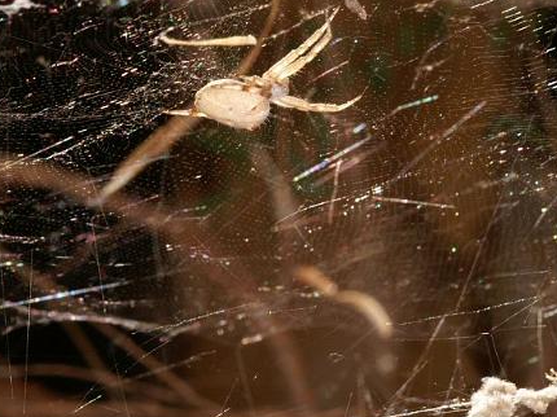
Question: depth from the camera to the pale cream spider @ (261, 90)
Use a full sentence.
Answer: From the lens, the pale cream spider @ (261, 90) is about 0.072 meters away.

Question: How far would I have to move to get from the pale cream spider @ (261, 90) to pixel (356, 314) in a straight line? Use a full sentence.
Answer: The 3D distance between the pale cream spider @ (261, 90) and pixel (356, 314) comes to 0.028 meters.

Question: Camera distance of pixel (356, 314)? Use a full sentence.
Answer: The distance between the camera and pixel (356, 314) comes out to 0.081 meters.

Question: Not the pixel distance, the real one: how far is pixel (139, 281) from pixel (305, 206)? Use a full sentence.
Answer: The direct distance between pixel (139, 281) and pixel (305, 206) works out to 0.019 meters.

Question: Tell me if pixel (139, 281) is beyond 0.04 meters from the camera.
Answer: yes

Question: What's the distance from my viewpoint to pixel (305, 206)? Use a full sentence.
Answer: From where the picture was taken, pixel (305, 206) is about 0.077 meters away.

